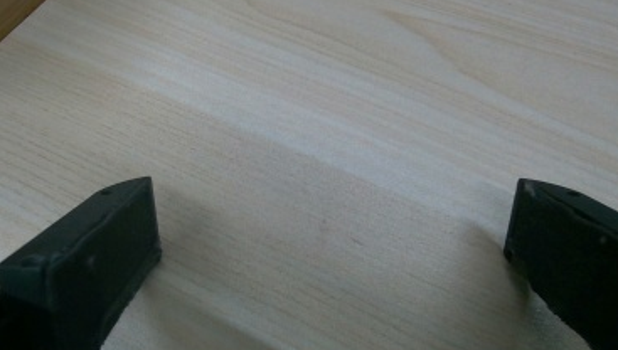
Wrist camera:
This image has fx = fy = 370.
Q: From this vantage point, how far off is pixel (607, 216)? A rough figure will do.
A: 7 cm
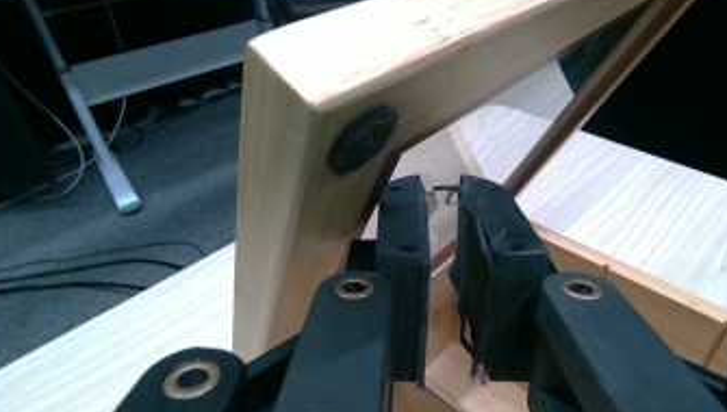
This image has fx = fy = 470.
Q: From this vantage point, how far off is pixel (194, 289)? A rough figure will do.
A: 43 cm
